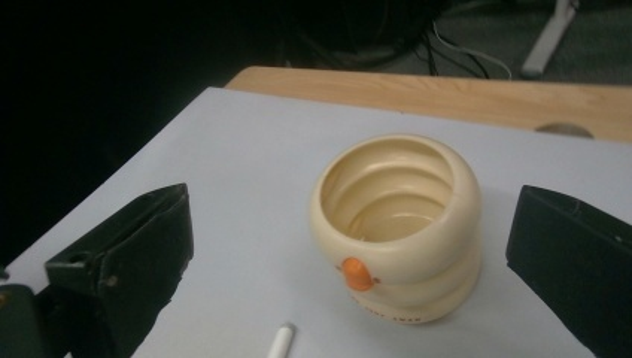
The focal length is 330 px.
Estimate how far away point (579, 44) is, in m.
1.278
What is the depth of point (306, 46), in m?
1.562
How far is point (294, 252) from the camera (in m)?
0.304
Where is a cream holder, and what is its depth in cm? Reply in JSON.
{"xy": [395, 203], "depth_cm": 23.7}
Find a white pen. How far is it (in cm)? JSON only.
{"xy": [282, 339], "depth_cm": 24.3}
